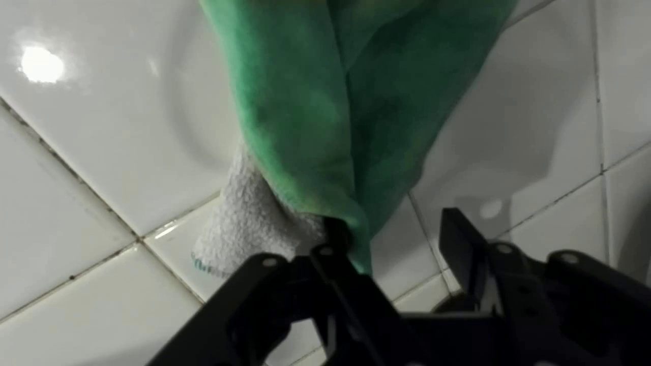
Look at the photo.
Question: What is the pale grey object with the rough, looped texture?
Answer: It appears to be a piece of towel-like cloth.

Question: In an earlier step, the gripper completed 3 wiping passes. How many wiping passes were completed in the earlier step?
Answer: The gripper completed 3 wiping passes in the earlier step.

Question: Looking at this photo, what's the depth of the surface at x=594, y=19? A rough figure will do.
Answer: Roughly 17 cm

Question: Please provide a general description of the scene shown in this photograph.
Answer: A green cloth and a pale grey, textured piece of fabric lie against a surface of glossy white square tiles with dark grout lines. The black fingers of a gripper extend into view from the bottom of the image, close to the lower end of the fabrics. A bright reflection is visible on the tiles at the upper left.

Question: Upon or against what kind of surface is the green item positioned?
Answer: The green item is positioned against a surface of glossy white tiles.

